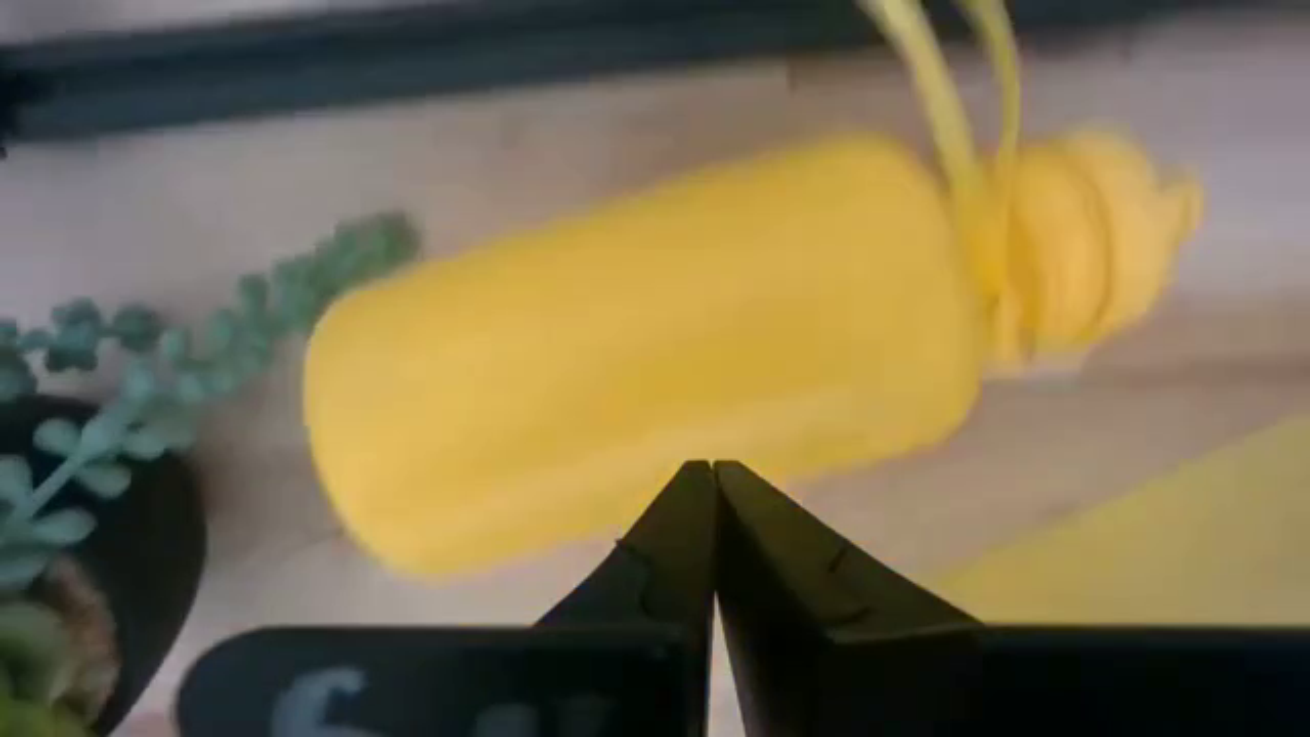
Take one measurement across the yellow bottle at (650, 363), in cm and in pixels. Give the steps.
Actual size ≈ 16.2 cm
Edge pixels: (353, 533), (1038, 144)
Size in the image = √((1038 - 353)² + (533 - 144)²) = 788 px
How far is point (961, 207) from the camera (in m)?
0.133
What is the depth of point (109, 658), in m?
0.159
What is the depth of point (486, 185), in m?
0.179
